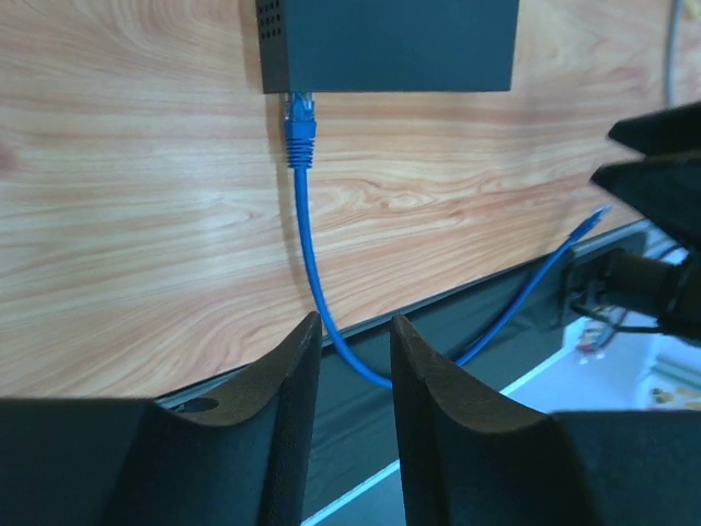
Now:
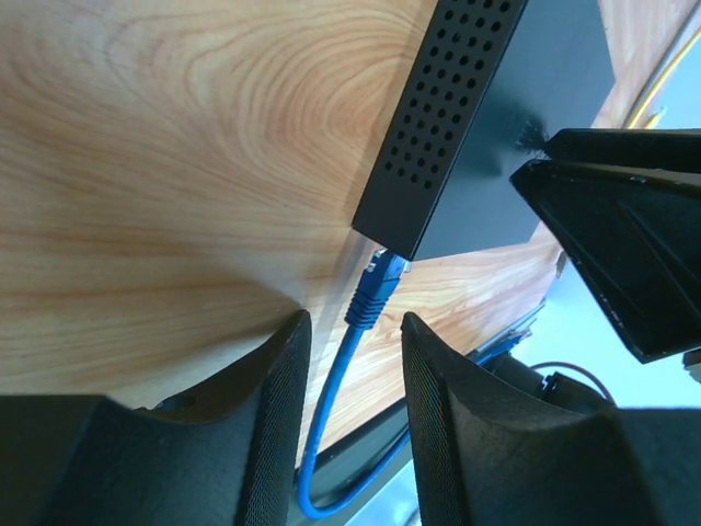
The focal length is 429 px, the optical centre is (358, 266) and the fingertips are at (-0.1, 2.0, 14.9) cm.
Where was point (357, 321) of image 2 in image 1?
[292, 162]
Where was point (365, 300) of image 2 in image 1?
[290, 143]
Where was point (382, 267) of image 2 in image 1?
[291, 112]
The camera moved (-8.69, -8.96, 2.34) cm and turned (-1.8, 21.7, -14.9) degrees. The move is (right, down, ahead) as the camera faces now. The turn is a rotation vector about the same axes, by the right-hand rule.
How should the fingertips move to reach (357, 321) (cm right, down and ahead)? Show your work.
Same point in image 1: (292, 162)
Lens distortion: small
Without the rotation = (292, 162) rotated by (1.8, -21.7, 14.9) degrees = (144, 94)
Parallax in y = 94 - 321 = -227 px
Pixels from centre = 94 - 266 = -172 px
Depth = (focal length * move down - pixels from centre * move ahead) / parallax = (429 * (-8.96) - (-172) * 2.34) / (-227) = (-3843.84 - (-402.48)) / (-227) = -3441.36 / (-227) = 15.2 cm
Right of the camera = (x - centre x) * depth / focal length = (357 - 358) * 15.2 / 429 = 0.0 cm
Down from the camera = (y - centre y) * depth / focal length = (321 - 266) * 15.2 / 429 = 1.9 cm
From the fingertips = (right, down, depth) - fingertips = (0.0, 1.9, 15.2) - (-0.1, 2.0, 14.9) = (0.1, -0.1, 0.3) cm
Between the fingers? yes
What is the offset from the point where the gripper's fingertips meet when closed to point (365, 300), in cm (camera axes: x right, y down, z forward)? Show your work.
Same point in image 1: (290, 143)
Lens distortion: small
Without the rotation = (290, 143) rotated by (1.8, -21.7, 14.9) degrees = (147, 73)
Parallax in y = 73 - 300 = -227 px
Pixels from centre = 73 - 266 = -193 px
Depth = (focal length * move down - pixels from centre * move ahead) / parallax = (429 * (-8.96) - (-193) * 2.34) / (-227) = (-3843.84 - (-451.62)) / (-227) = -3392.22 / (-227) = 14.9 cm
Right of the camera = (x - centre x) * depth / focal length = (365 - 358) * 14.9 / 429 = 0.2 cm
Down from the camera = (y - centre y) * depth / focal length = (300 - 266) * 14.9 / 429 = 1.2 cm
From the fingertips = (right, down, depth) - fingertips = (0.2, 1.2, 14.9) - (-0.1, 2.0, 14.9) = (0.3, -0.8, 0.0) cm
Between the fingers? maybe
